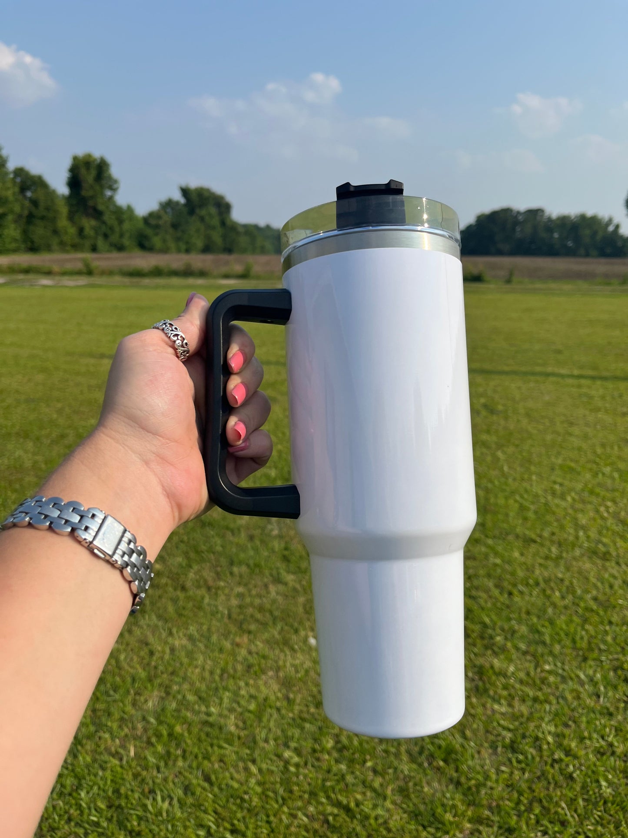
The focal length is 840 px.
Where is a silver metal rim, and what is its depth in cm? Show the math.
Position in the image: (368, 243)
Opposite edges: (288, 248), (456, 241)
Size in pixels = √((456 − 288)² + (248 − 241)²) = 168 px
Physical size ≈ 7.9 cm
Depth = focal length × physical size ÷ size in pixels = 840 × 7.9 ÷ 168 = 39.5 cm
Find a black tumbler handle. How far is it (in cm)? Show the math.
Position in the image: (222, 407)
Opposite edges: (237, 290), (240, 515)
Size in pixels = √((240 − 237)² + (515 − 290)²) = 225 px
Physical size ≈ 11.7 cm
Depth = focal length × physical size ÷ size in pixels = 840 × 11.7 ÷ 225 = 43.7 cm
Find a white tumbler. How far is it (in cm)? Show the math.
Position in the image: (368, 449)
Opposite edges: (347, 185), (393, 734)
Size in pixels = √((393 − 347)² + (734 − 185)²) = 551 px
Physical size ≈ 26.4 cm
Depth = focal length × physical size ÷ size in pixels = 840 × 26.4 ÷ 551 = 40.2 cm
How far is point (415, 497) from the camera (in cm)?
39.3
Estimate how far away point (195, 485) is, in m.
0.499
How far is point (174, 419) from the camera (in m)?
0.490
